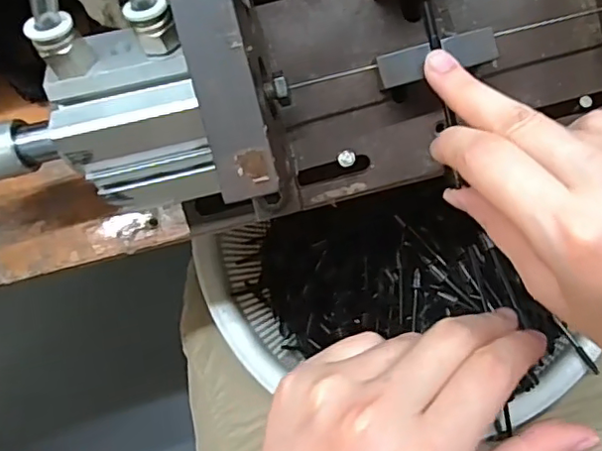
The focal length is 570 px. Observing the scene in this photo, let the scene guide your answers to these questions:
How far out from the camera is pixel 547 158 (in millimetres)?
173

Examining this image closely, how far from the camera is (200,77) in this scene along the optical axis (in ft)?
0.631

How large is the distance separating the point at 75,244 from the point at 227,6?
16.7 centimetres

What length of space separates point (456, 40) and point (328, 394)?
0.143 metres

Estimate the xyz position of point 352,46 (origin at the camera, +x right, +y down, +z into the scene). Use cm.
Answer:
(2.5, -8.3, 25.2)

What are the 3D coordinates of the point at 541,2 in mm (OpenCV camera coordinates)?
(112, -104, 242)

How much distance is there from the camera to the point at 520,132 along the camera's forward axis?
7.18 inches

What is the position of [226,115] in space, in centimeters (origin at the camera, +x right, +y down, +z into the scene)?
(-2.3, -3.8, 19.5)

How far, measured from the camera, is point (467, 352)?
0.200m

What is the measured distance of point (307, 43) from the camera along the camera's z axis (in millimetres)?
254

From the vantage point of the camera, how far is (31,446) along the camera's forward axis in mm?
1030

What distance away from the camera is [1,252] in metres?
0.309

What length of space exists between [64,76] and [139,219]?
0.104 meters

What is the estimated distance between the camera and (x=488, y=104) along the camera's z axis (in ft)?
0.643

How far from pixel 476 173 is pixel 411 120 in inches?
3.22

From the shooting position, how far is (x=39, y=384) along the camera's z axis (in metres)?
1.046

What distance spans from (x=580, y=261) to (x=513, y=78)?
4.83 inches
